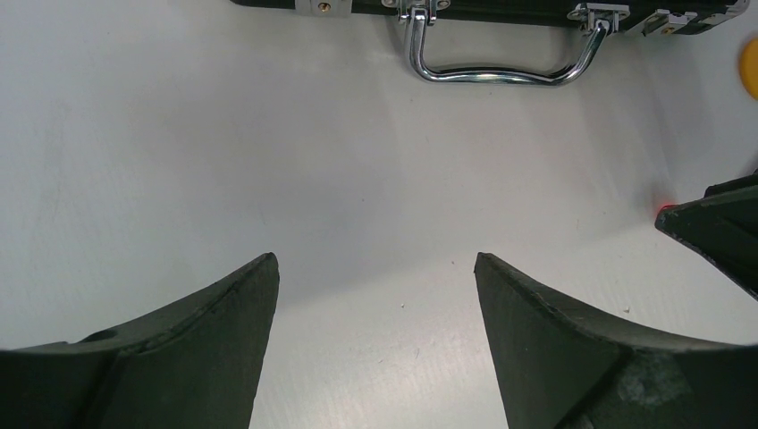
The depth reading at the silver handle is 21 centimeters.
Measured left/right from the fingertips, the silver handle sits 12 centimeters right.
